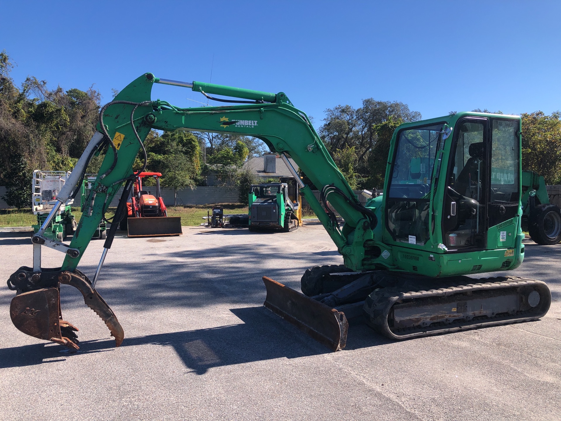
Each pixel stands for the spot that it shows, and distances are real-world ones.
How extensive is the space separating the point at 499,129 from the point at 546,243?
383 inches

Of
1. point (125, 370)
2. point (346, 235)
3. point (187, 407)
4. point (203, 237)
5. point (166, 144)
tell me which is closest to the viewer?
point (187, 407)

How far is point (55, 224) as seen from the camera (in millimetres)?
12461

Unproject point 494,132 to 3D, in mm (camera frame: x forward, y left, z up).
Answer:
(5703, -2818, 1028)

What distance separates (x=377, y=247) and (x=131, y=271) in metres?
6.15

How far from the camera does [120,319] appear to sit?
6.37m

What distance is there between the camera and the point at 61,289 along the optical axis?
805 cm

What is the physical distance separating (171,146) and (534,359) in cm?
3452

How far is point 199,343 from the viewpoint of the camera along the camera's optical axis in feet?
17.5

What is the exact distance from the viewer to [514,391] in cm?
404

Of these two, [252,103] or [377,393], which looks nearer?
[377,393]

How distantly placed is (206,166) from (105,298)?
33.4 m

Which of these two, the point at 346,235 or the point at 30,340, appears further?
the point at 346,235

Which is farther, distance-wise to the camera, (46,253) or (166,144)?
(166,144)

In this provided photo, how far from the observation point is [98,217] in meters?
5.13

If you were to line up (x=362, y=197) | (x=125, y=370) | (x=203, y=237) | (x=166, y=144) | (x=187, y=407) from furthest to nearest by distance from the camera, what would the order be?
(x=166, y=144)
(x=362, y=197)
(x=203, y=237)
(x=125, y=370)
(x=187, y=407)

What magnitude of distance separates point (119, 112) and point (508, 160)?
5.09 metres

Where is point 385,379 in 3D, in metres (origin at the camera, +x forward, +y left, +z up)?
(4.29, -1.04, -1.67)

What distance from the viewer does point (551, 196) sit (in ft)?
62.0

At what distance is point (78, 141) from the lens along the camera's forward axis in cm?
3369

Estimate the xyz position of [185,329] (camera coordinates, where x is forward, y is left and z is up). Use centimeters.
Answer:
(594, 130, -162)

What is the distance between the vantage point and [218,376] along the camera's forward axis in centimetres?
440

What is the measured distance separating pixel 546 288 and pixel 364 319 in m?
2.61
